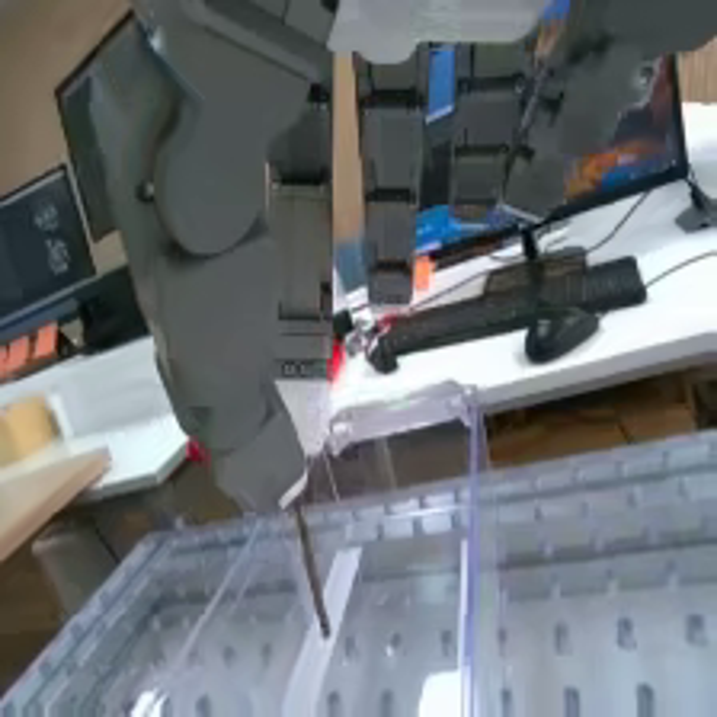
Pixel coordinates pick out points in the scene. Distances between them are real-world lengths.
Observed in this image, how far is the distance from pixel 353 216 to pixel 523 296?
6.234ft

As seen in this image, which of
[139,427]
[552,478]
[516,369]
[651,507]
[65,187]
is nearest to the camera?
[651,507]

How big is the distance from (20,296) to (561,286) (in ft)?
5.244

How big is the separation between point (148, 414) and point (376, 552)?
93.4 cm

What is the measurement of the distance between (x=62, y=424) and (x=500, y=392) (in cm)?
116.4

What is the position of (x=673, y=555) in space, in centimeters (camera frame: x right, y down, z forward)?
(14.4, 6.9, 20.2)

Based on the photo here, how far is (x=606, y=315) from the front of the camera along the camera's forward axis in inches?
24.50

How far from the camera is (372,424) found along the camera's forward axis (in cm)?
27.9

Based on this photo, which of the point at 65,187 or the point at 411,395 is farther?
the point at 65,187

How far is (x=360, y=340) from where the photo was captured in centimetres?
94.3

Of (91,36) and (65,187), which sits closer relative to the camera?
(65,187)

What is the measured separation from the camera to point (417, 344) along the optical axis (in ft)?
2.556

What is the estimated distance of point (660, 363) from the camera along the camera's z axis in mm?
512

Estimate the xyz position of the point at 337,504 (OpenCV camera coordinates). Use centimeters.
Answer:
(-1.7, 7.6, 30.0)

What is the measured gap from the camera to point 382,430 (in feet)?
0.911

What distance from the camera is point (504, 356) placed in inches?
24.72

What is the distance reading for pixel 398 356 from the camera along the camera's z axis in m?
0.787
